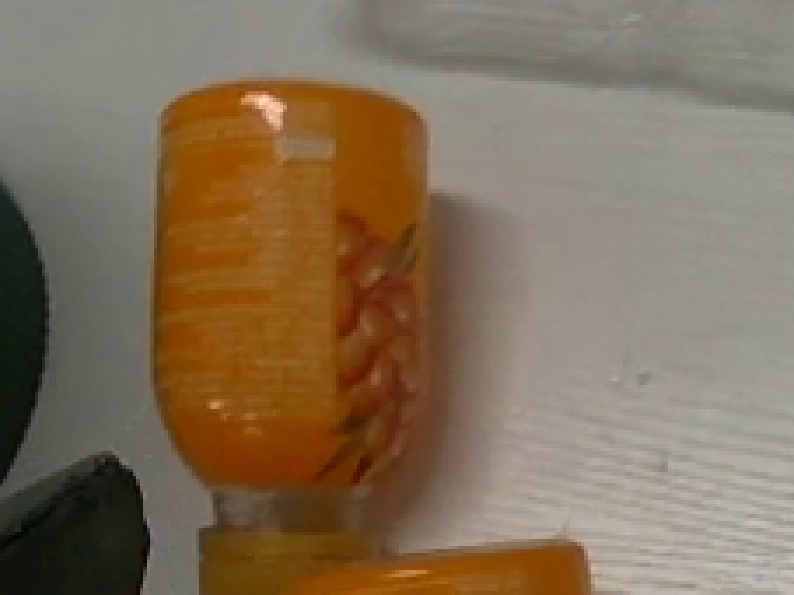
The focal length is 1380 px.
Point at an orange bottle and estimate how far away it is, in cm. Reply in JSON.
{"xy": [292, 211], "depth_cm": 29.7}
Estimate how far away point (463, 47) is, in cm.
38.2
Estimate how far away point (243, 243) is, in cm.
29.6
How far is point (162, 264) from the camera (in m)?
0.306
